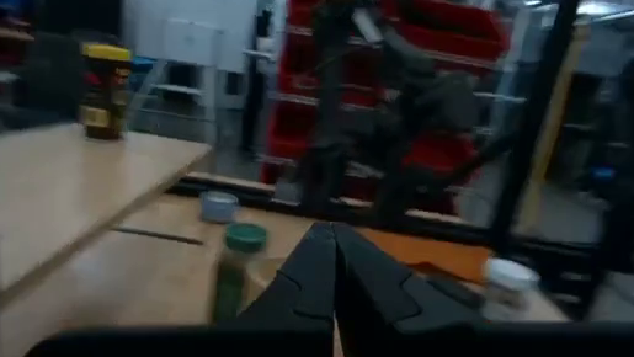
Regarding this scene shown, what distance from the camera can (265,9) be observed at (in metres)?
3.887

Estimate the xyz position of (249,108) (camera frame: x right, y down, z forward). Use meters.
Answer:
(-0.665, -0.679, 3.861)

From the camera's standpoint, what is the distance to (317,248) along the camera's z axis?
0.087 m

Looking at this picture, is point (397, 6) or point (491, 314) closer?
point (491, 314)

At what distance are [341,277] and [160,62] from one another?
165.03 inches

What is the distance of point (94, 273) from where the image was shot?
1.514 feet

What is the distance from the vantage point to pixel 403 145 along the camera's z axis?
0.538m

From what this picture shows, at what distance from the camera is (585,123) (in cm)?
430.9

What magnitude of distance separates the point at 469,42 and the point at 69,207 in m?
2.190

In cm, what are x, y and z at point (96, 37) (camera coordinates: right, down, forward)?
(-175.5, -112.1, 305.3)

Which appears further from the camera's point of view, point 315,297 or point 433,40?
point 433,40

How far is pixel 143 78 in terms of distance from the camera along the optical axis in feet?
12.529

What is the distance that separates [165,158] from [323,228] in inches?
15.31

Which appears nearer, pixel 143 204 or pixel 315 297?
pixel 315 297

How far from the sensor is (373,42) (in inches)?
24.36

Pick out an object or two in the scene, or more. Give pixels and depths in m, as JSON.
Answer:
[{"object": "green-capped jar", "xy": [230, 268], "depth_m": 0.377}, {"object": "shelf", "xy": [48, 186], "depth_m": 0.299}, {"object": "yellow-capped jar", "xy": [104, 91], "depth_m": 0.453}, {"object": "white-capped jar", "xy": [507, 287], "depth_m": 0.402}]

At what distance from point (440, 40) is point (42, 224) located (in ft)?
7.078

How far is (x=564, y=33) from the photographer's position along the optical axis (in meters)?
0.726
